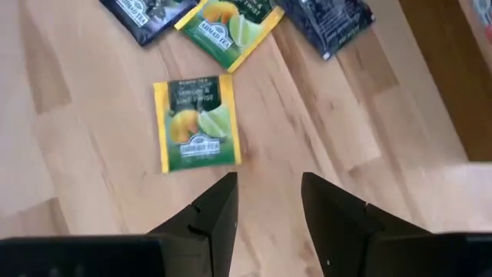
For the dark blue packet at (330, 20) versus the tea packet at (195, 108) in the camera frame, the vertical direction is up.
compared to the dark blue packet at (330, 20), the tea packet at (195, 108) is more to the left in this shot.
